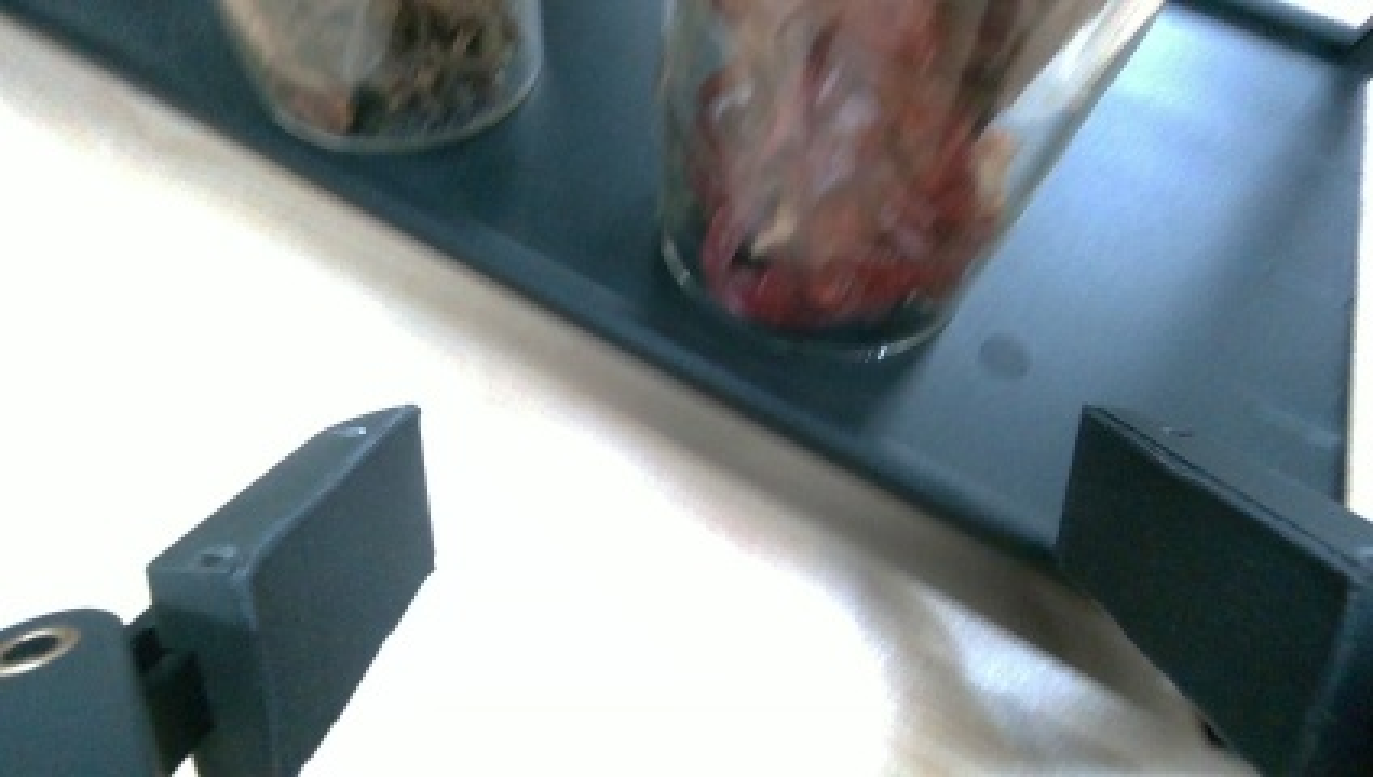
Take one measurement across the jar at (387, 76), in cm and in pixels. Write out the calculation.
Actual span ~ 5.8 cm
Edge pixels: (250, 76), (535, 76)
Span in the image = 535 - 250 = 285 px
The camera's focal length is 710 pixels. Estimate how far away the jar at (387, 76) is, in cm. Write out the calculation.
Depth = focal length * actual span / span in the image = 710 * 5.8 / 285 = 14.4 cm
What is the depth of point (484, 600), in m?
0.11
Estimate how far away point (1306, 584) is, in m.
0.06
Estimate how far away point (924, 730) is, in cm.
10.9
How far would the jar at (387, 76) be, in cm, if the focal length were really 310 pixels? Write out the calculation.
Depth = focal length * actual span / span in the image = 310 * 5.8 / 285 = 6.3 cm
